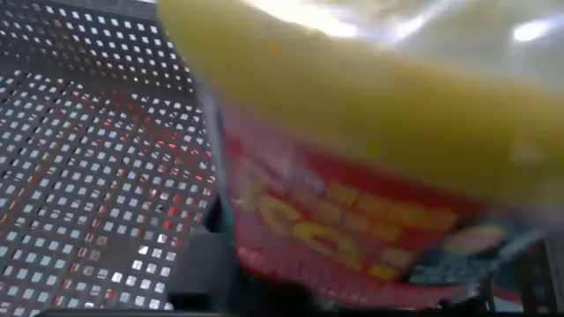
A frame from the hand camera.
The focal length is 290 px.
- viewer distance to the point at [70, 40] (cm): 25.6
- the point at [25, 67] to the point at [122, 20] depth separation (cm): 4.6
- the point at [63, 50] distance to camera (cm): 26.6
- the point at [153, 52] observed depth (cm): 25.4
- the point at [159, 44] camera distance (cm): 24.8
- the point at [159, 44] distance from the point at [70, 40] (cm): 8.3
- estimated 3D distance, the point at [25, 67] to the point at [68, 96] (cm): 5.7
